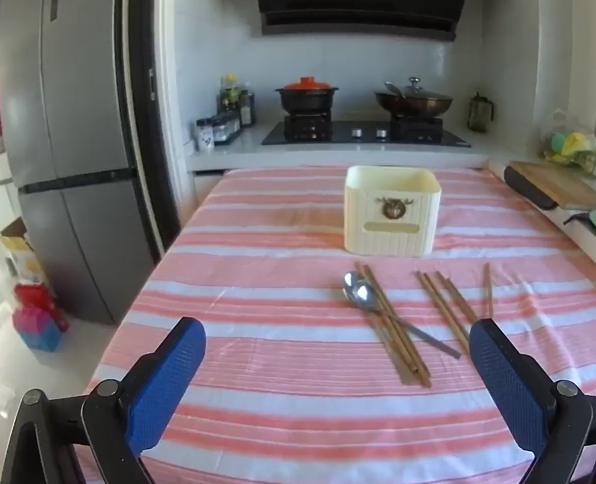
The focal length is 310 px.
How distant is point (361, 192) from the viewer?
0.489m

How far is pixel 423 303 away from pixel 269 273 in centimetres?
25.0

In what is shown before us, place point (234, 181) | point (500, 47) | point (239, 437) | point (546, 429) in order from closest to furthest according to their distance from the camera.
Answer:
point (546, 429)
point (239, 437)
point (234, 181)
point (500, 47)

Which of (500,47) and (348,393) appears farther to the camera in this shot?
(500,47)

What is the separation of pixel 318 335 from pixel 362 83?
129.7 cm

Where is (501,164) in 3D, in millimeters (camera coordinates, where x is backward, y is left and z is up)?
(-815, -632, 244)

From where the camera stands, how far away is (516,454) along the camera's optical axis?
0.207m

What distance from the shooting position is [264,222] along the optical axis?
2.189ft

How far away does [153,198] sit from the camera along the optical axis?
98.8 centimetres

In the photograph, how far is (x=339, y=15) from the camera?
1.069 meters

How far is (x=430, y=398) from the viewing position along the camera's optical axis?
0.293m

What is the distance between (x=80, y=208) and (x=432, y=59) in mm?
1697

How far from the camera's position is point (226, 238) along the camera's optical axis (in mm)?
616

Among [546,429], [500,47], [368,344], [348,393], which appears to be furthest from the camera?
[500,47]

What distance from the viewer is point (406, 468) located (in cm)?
22.8

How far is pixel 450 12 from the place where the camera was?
0.965m

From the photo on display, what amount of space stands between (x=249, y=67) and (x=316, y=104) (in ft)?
1.579

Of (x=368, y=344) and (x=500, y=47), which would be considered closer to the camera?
(x=368, y=344)

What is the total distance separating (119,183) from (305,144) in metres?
0.675

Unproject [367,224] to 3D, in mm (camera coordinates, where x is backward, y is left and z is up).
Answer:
(-517, -116, 30)

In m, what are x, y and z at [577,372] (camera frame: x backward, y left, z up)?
(-0.260, -0.355, -0.179)

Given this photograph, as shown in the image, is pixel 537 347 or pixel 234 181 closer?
pixel 537 347

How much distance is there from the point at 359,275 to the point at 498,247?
31.1 centimetres
